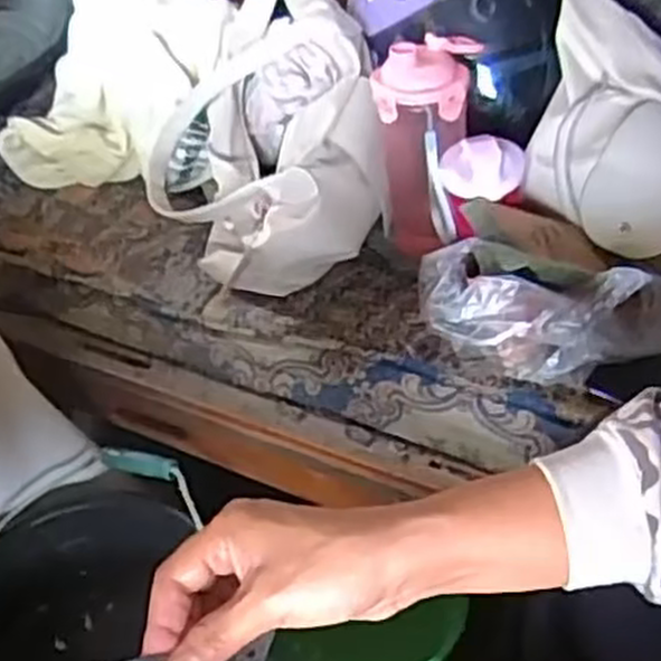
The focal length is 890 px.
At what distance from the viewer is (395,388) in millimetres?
772

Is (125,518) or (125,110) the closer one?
(125,518)

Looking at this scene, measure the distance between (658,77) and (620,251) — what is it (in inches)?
6.91

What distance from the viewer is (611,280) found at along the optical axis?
688mm

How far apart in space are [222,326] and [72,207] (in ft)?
0.904

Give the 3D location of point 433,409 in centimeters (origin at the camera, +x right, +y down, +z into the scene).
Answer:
(9.0, 7.0, 75.4)

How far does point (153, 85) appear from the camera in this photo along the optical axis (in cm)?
99.8

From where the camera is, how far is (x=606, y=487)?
1.322 ft

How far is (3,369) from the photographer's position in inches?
33.81

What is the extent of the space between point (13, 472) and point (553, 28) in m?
0.677

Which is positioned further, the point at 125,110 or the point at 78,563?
the point at 125,110

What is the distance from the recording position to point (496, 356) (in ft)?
2.422

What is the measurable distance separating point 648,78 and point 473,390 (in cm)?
34.3

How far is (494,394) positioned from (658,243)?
204mm

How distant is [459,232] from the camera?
823 millimetres

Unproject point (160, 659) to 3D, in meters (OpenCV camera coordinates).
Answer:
(-0.075, 0.149, 0.394)

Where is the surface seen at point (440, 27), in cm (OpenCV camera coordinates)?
(10.9, -28.4, 88.7)

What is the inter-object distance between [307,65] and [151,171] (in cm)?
20.5

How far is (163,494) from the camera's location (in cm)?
88.0

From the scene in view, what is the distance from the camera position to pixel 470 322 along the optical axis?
0.747 m
